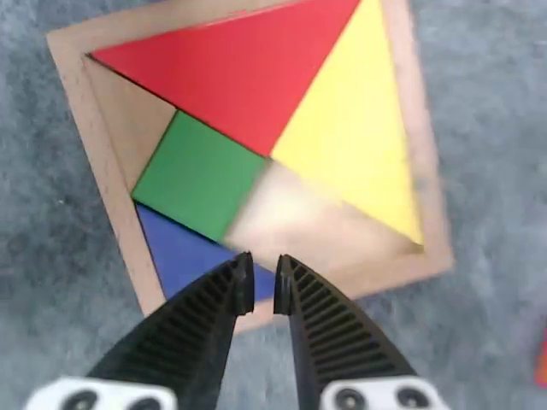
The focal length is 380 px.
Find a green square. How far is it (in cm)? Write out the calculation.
Pixel: (197, 175)
Opposite edges: (155, 153), (244, 202)
Size in the image = sqrt((244 - 155)**2 + (202 - 153)**2) = 102 px
Actual size ~ 3.5 cm
Distance = focal length * actual size / size in the image = 380 * 3.5 / 102 = 13.0 cm
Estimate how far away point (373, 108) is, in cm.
13.9
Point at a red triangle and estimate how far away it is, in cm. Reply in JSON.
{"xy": [232, 69], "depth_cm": 13.2}
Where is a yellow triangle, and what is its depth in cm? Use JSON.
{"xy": [350, 128], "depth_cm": 14.0}
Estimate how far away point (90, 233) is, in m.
0.15
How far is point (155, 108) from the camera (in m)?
0.13
